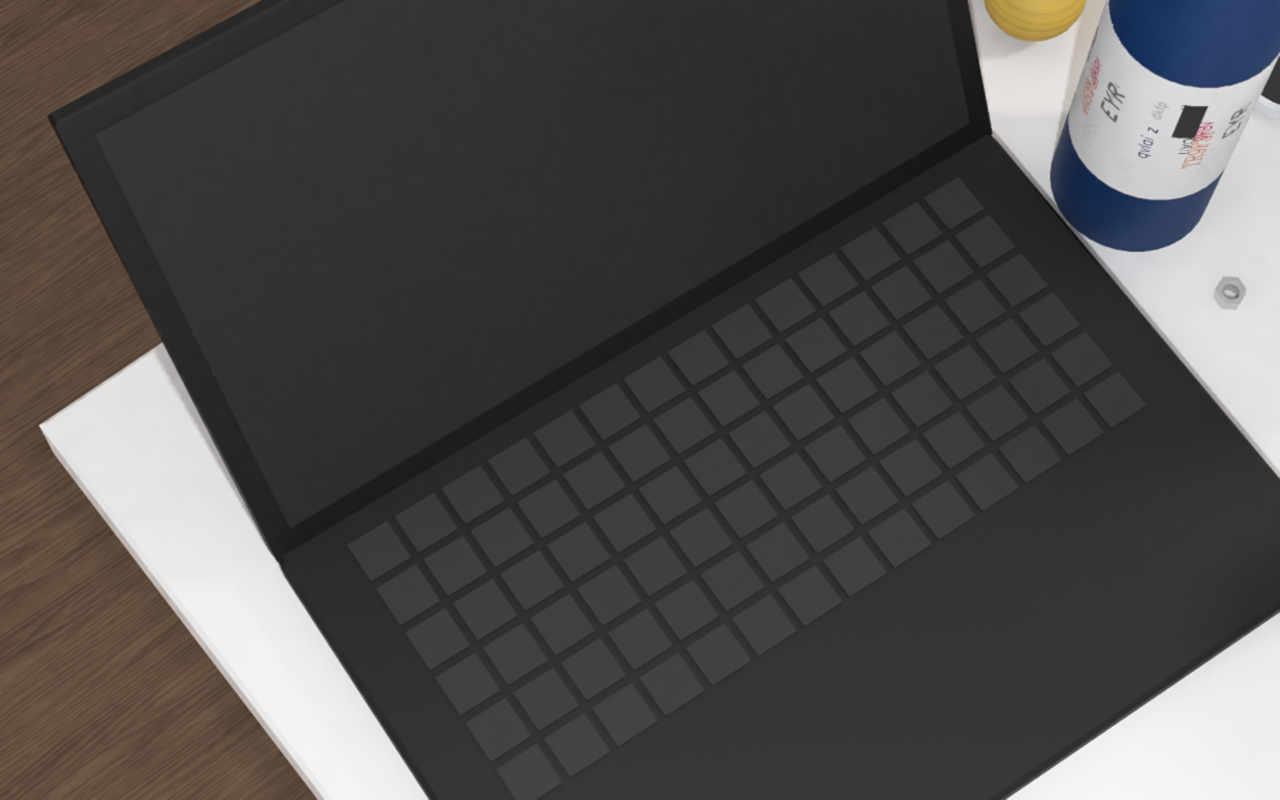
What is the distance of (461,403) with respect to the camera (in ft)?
2.735

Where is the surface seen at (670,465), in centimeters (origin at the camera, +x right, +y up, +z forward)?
(1.1, -2.3, 84.3)

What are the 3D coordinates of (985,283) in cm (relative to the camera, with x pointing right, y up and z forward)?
(12.5, 4.2, 87.5)

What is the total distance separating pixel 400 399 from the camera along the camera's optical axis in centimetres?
81.9

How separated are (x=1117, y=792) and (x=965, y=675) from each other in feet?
0.210

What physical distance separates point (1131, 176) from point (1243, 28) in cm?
9.5

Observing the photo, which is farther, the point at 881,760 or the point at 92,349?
the point at 92,349

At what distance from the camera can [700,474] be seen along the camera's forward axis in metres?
0.841

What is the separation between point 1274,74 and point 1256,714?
0.252m

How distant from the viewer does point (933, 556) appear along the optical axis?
83.1 cm

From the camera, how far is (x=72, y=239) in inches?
65.32

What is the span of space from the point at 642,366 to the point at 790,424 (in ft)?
0.186

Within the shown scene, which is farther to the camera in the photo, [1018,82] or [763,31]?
[1018,82]

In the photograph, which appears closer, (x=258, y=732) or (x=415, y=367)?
(x=415, y=367)

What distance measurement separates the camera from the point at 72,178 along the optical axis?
5.508 feet

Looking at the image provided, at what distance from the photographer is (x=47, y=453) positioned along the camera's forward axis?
5.228 feet

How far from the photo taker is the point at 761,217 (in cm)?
86.2
